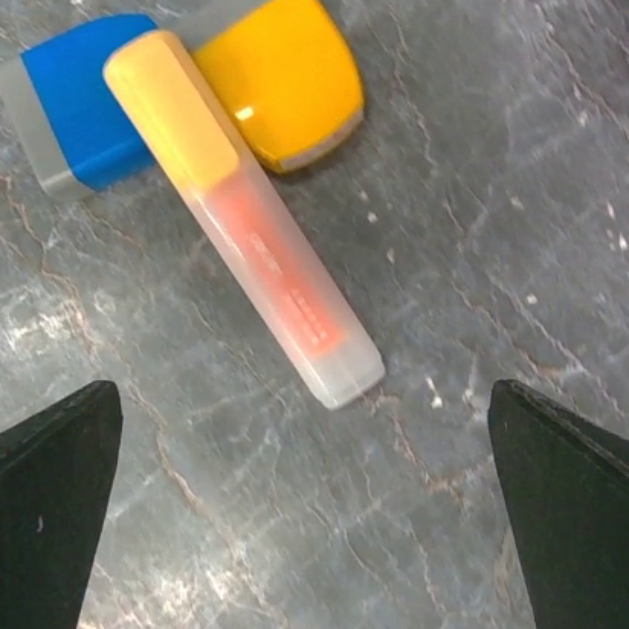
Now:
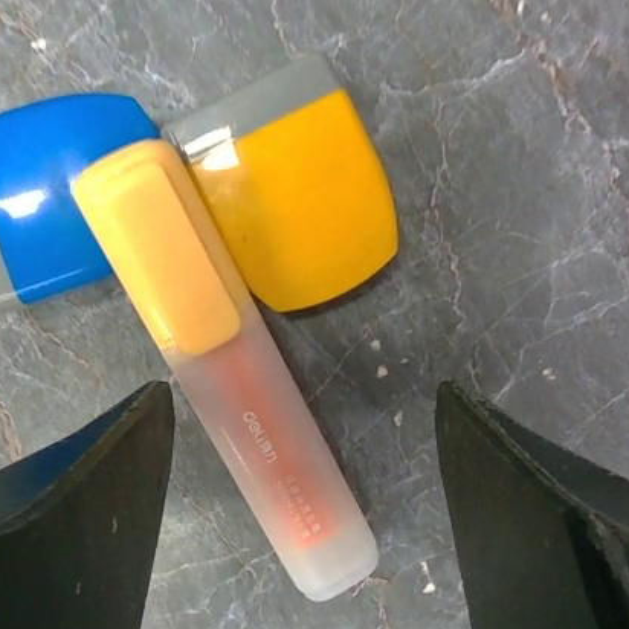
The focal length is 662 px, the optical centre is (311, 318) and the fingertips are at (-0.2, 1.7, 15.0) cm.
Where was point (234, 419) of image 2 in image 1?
[243, 241]
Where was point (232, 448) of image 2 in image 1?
[243, 265]
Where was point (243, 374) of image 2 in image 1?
[247, 205]
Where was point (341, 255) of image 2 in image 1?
[317, 109]
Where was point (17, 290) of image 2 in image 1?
[72, 168]
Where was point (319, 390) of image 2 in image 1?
[320, 237]
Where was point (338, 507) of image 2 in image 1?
[341, 319]
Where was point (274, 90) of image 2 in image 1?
out of view
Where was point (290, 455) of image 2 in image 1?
[294, 271]
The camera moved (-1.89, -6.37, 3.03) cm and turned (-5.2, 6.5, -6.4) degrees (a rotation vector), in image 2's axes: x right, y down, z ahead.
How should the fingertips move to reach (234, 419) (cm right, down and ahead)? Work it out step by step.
Match in image 1: (243, 241)
Lens distortion: small
With the camera's turn undone = (243, 241) rotated by (5.2, -6.5, 6.4) degrees = (177, 166)
Disparity in y = 166 − 419 = -253 px
Pixels from centre = 166 − 318 = -152 px
Depth = (focal length × move down − pixels from centre × move ahead) ÷ disparity = (662 × (-6.37) − (-152) × 3.03) ÷ (-253) = (-4216.94 − (-460.56)) ÷ (-253) = -3756.38 ÷ (-253) = 14.8 cm
Right of the camera = (x − centre x) × depth ÷ focal length = (234 − 311) × 14.8 ÷ 662 = -1.7 cm
Down from the camera = (y − centre y) × depth ÷ focal length = (419 − 318) × 14.8 ÷ 662 = 2.3 cm
From the fingertips = (right, down, depth) − fingertips = (-1.7, 2.3, 14.8) − (-0.2, 1.7, 15.0) = (-1.5, 0.6, -0.2) cm
Between the fingers? yes
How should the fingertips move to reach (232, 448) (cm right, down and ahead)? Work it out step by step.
Match in image 1: (243, 265)
Lens distortion: small
With the camera's turn undone = (243, 265) rotated by (5.2, -6.5, 6.4) degrees = (175, 191)
Disparity in y = 191 − 448 = -257 px
Pixels from centre = 191 − 318 = -127 px
Depth = (focal length × move down − pixels from centre × move ahead) ÷ disparity = (662 × (-6.37) − (-127) × 3.03) ÷ (-257) = (-4216.94 − (-384.81)) ÷ (-257) = -3832.13 ÷ (-257) = 14.9 cm
Right of the camera = (x − centre x) × depth ÷ focal length = (232 − 311) × 14.9 ÷ 662 = -1.8 cm
Down from the camera = (y − centre y) × depth ÷ focal length = (448 − 318) × 14.9 ÷ 662 = 2.9 cm
From the fingertips = (right, down, depth) − fingertips = (-1.8, 2.9, 14.9) − (-0.2, 1.7, 15.0) = (-1.6, 1.2, -0.1) cm
Between the fingers? yes
